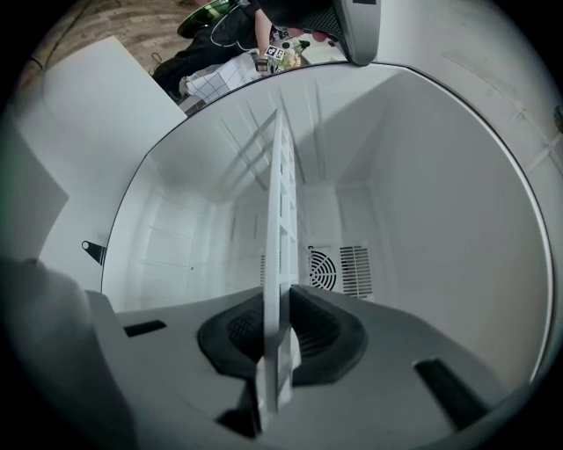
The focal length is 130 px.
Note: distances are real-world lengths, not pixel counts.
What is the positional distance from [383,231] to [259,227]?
0.765 feet

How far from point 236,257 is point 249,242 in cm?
4.1

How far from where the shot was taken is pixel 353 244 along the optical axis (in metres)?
0.220

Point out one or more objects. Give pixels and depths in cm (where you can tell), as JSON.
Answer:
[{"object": "round vent", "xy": [323, 269], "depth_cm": 21.4}, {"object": "shelf", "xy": [284, 211]}]

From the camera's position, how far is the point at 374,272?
0.192m

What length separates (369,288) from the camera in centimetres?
18.7

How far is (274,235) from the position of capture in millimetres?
89

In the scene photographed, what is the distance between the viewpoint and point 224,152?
18.0cm

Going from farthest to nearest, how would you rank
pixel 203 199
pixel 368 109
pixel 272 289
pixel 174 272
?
pixel 203 199 > pixel 174 272 > pixel 368 109 > pixel 272 289

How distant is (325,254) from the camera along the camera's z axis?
0.223m

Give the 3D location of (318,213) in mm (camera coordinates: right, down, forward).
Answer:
(67, -18, 251)

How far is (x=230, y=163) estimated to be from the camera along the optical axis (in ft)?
0.657

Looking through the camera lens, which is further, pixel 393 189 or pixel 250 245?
pixel 250 245

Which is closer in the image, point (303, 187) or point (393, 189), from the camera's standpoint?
point (393, 189)

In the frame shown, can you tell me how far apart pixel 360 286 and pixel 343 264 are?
0.048 metres

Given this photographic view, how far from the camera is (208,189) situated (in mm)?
257

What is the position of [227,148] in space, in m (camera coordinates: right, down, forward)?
(-0.083, -0.110, 0.174)

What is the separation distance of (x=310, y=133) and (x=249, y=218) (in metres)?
0.200
